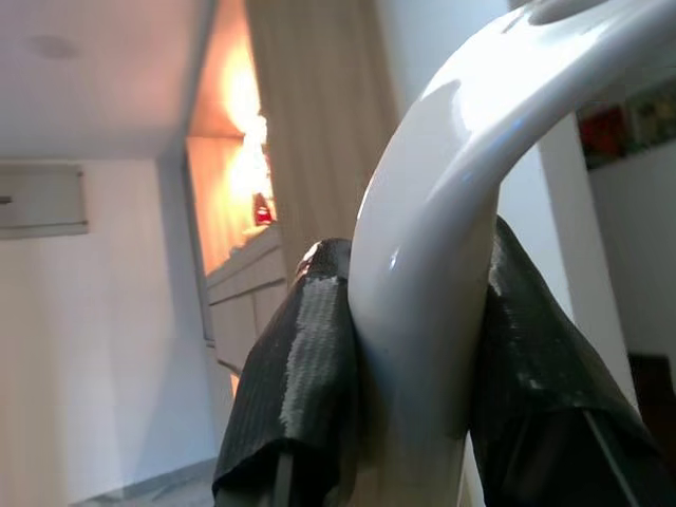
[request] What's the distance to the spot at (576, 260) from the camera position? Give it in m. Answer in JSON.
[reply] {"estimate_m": 0.872}
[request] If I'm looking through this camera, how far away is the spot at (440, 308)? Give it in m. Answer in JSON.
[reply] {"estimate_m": 0.059}
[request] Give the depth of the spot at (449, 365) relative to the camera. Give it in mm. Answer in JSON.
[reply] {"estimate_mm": 64}
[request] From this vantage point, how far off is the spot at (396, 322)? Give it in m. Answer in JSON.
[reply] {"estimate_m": 0.061}
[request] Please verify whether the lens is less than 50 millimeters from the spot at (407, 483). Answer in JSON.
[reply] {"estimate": false}
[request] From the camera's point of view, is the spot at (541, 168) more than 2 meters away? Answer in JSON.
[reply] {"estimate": false}
